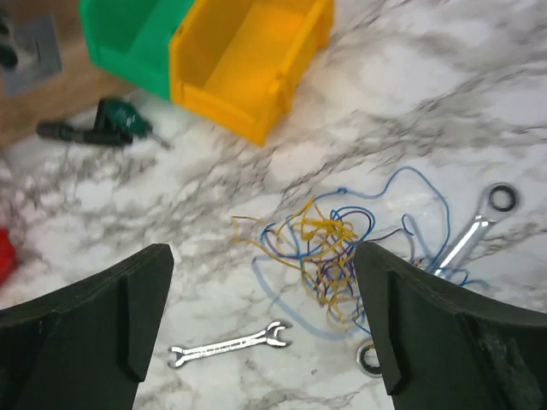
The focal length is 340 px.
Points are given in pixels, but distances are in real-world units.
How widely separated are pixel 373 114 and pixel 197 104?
190 mm

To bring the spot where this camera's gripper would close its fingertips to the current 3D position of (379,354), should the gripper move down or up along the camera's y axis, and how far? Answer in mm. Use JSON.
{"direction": "down", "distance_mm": 34}

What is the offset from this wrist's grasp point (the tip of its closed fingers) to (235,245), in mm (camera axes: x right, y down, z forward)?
(-40, 25, 236)

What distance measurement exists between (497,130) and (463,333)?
0.34m

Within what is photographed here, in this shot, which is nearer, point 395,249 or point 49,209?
point 395,249

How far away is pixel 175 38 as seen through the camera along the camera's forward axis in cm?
32.7

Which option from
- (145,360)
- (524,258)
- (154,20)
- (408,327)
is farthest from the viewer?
(154,20)

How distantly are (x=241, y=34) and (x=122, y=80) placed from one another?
167mm

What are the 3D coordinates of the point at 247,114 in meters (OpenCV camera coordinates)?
(-0.029, -0.094, 0.342)

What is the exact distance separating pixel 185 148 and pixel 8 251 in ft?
0.89

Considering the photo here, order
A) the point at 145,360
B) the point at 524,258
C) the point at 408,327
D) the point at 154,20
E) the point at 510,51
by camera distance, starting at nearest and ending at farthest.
the point at 408,327
the point at 145,360
the point at 524,258
the point at 510,51
the point at 154,20

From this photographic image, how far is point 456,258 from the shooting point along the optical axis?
32.8 cm

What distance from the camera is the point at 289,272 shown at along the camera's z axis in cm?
36.7

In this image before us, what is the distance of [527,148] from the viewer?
32.8 centimetres

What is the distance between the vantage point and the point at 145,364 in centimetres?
11.9

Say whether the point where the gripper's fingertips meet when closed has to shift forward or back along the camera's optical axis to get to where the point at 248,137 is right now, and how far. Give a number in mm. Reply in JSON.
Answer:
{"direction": "forward", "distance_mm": 203}

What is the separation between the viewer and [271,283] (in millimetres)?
370

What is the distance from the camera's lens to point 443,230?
0.34 m

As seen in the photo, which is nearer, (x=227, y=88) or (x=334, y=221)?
(x=334, y=221)

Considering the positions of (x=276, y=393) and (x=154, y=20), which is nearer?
(x=276, y=393)

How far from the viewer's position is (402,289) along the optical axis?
9.7 cm

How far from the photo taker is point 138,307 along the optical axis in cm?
11.3

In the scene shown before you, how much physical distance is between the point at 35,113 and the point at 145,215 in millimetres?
226

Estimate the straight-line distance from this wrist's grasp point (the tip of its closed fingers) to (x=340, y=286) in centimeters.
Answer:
22.7

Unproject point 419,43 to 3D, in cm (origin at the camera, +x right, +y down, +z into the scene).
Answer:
(15.7, -18.0, 36.5)

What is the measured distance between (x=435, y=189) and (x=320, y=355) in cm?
21.0

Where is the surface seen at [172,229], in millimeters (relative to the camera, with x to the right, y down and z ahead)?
(-125, 27, 405)
